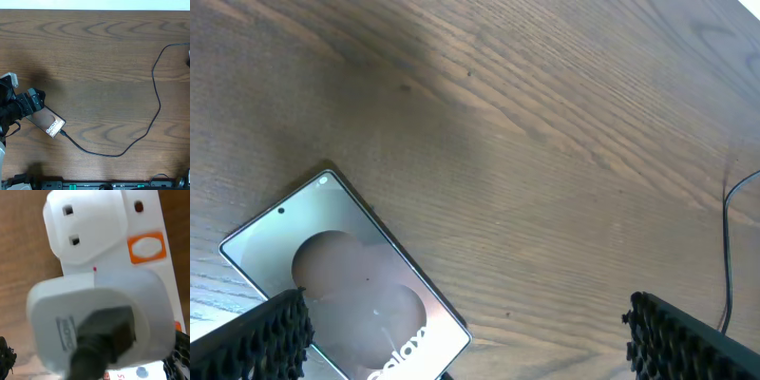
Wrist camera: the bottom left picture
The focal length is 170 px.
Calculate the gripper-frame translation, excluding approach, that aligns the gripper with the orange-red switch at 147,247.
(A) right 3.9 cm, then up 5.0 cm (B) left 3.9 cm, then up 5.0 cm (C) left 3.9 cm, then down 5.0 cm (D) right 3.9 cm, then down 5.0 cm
(A)

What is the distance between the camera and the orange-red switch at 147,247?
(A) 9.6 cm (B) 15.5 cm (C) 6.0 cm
(A)

